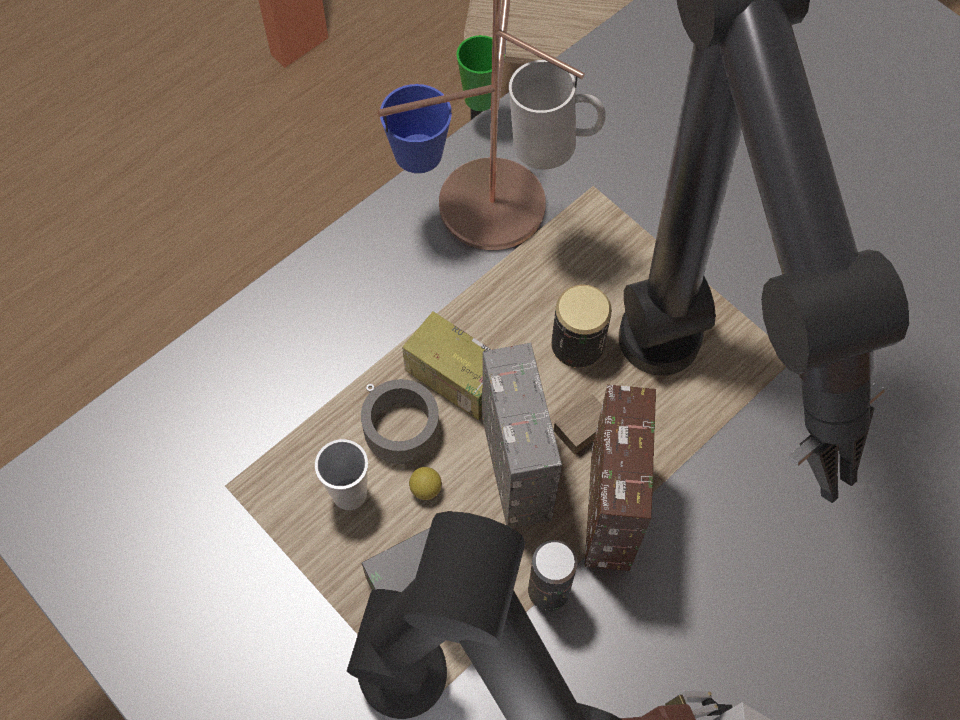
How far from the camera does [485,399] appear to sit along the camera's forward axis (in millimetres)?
1523

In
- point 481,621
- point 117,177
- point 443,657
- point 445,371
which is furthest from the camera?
point 117,177

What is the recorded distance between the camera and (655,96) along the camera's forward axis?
6.124 ft

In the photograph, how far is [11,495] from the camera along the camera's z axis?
157.6 centimetres

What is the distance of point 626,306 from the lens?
1615mm

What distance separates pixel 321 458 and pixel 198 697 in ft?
1.069

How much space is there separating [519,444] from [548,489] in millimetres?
90

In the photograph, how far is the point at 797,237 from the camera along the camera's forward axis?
104.1 cm

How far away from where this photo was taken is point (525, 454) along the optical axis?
1.384 m

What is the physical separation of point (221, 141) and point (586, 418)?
58.30 inches

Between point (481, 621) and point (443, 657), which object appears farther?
point (443, 657)

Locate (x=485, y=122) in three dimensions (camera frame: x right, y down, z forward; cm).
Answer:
(0.8, -36.5, 184.4)

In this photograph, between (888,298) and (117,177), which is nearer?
(888,298)

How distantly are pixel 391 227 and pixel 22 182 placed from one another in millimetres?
1310

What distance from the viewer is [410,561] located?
1.464 metres

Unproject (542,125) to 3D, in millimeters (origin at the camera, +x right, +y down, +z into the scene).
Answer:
(75, -280, 1430)

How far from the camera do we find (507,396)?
4.646ft
